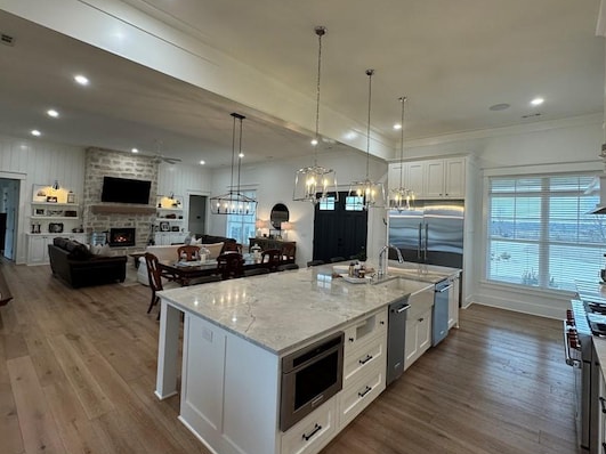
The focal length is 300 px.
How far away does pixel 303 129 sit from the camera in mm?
4489

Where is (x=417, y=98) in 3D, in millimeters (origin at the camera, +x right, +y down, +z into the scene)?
(1697, -1935, 4498)

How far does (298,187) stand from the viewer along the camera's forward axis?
29.3 feet

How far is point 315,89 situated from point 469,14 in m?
2.04

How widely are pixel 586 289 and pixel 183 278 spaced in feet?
18.1

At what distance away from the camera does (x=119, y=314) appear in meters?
4.54

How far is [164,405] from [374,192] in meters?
3.13

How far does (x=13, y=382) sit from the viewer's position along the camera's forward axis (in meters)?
2.74

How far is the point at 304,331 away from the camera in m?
1.90

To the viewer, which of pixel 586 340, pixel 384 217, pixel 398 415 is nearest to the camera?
pixel 586 340

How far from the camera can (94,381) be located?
9.24ft

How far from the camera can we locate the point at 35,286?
583cm

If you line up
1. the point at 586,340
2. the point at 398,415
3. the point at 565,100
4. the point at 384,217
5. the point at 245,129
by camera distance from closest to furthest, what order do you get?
the point at 586,340 → the point at 398,415 → the point at 565,100 → the point at 245,129 → the point at 384,217

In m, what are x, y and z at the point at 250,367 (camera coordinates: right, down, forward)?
(-0.31, 0.82, 1.82)

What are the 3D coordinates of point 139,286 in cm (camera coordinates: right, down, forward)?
(-333, 120, 611)

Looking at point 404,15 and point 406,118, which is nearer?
point 404,15

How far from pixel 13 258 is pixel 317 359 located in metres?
10.5

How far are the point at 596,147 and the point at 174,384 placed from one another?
686cm

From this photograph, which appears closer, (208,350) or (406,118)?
(208,350)

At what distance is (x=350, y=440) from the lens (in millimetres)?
2269

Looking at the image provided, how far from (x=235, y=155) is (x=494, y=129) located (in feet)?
21.3

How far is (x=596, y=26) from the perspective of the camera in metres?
2.75

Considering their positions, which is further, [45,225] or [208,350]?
[45,225]
